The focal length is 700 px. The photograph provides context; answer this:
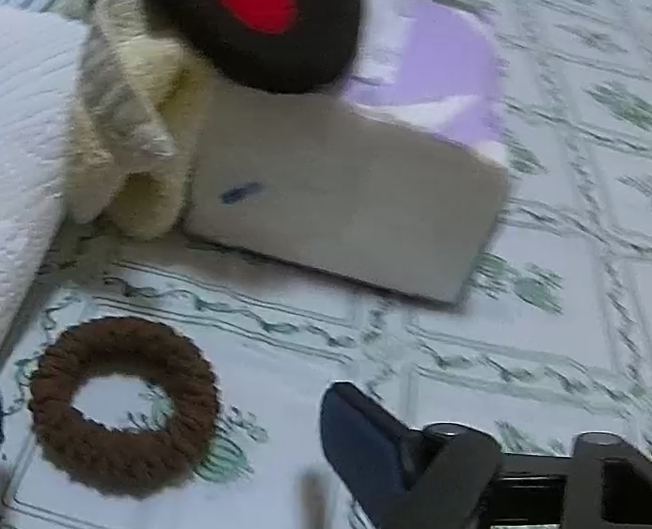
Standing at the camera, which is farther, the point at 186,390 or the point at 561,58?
the point at 561,58

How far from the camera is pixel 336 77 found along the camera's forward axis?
0.630 ft

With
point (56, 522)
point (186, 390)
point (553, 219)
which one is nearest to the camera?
point (56, 522)

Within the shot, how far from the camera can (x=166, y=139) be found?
17.6cm

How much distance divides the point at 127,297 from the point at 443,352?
10.3cm

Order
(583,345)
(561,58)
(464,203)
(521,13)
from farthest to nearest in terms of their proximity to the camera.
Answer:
(521,13) > (561,58) > (583,345) > (464,203)

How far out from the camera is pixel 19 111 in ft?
0.61

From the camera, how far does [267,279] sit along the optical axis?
0.23 meters

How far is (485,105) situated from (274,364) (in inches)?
4.09

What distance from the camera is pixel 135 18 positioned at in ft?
0.60

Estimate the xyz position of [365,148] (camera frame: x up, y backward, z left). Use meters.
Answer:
(0.033, -0.204, -0.012)

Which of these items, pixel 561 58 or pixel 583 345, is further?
pixel 561 58

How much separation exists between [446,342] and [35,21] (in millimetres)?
168

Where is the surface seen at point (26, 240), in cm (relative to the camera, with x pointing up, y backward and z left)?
(0.6, -18.5, 8.4)

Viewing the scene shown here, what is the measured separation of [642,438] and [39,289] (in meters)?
0.21

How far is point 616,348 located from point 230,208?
5.93 inches

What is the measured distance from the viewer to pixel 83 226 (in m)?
0.23

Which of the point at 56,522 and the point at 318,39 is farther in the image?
the point at 318,39

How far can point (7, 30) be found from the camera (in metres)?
0.19

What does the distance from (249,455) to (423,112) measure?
109 millimetres

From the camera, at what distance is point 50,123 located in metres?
0.19

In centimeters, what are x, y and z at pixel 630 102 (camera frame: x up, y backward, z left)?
(9.3, -39.4, -19.1)

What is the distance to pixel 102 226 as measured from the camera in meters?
0.23
